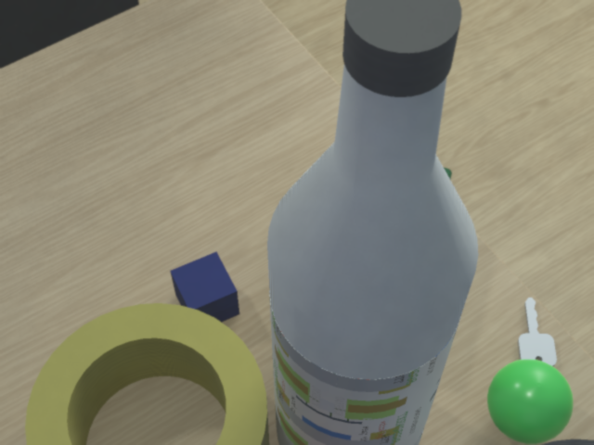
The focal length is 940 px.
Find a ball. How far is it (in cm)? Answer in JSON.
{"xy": [530, 401], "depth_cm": 45.9}
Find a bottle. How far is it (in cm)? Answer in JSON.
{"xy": [372, 242], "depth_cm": 29.6}
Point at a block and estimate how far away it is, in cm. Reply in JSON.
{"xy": [206, 287], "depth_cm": 50.7}
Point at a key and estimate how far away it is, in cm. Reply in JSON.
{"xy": [535, 339], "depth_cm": 51.8}
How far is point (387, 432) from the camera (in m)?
0.401
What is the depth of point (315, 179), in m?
0.306
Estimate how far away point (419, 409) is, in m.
0.398
